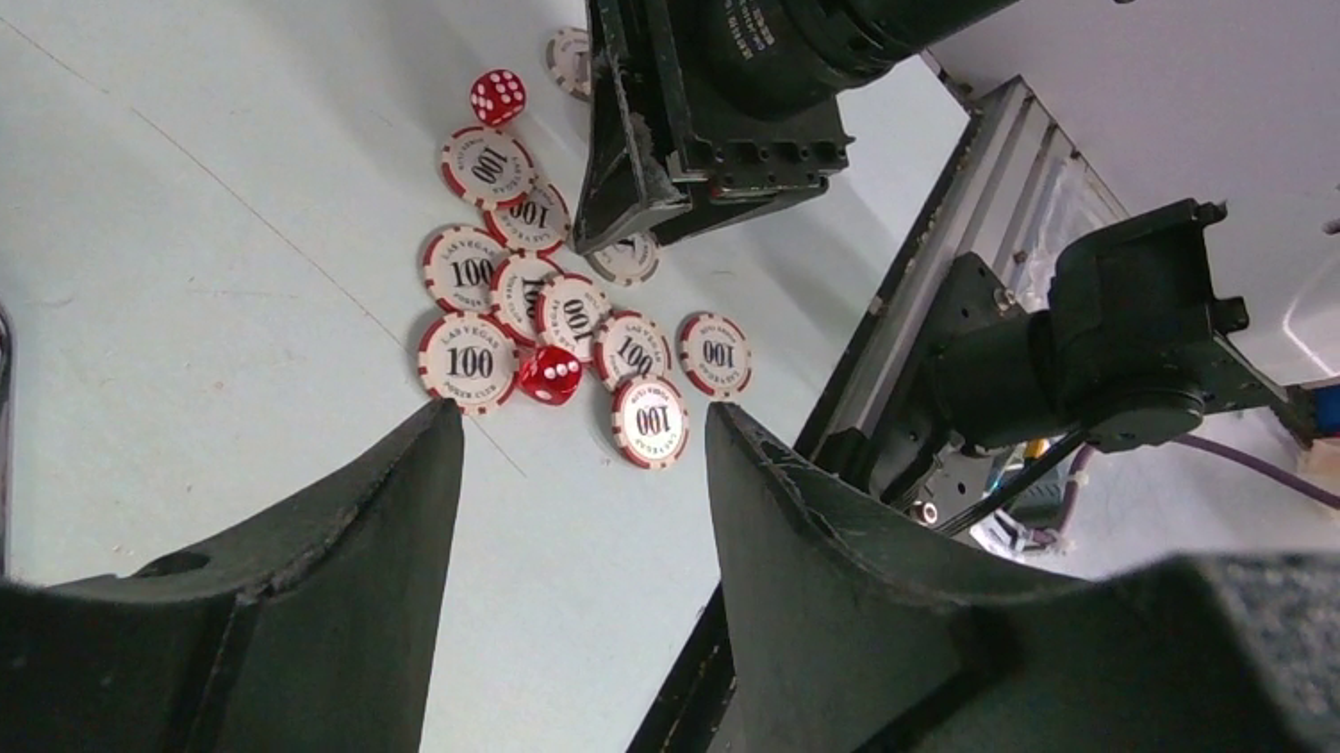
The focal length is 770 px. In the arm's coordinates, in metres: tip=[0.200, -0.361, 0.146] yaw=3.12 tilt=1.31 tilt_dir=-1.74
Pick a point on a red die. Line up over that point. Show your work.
Red die: at (548, 368)
Spot straight below the gripper: (384, 514)
Gap right in the image ≈ 0.053 m
Gap up in the image ≈ 0.056 m
Image right, in the arm's axes = (cos(yaw), sin(yaw)) = (cos(3.12), sin(3.12)) = (-1.000, 0.022)
Image up, in the arm's axes = (-sin(yaw), cos(yaw)) = (-0.022, -1.000)
Move = gap right · image right + gap up · image up = 0.053 · (-1.000, 0.022) + 0.056 · (-0.022, -1.000) = (-0.054, -0.055) m
Goal = tip + move = (0.200, -0.361) + (-0.054, -0.055) = (0.146, -0.416) m
Distance to move = √((-0.054)² + (-0.055)²) = 0.077 m
Lined up to begin with (within 0.02 m)? 0.077 ≥ 0.02, so no
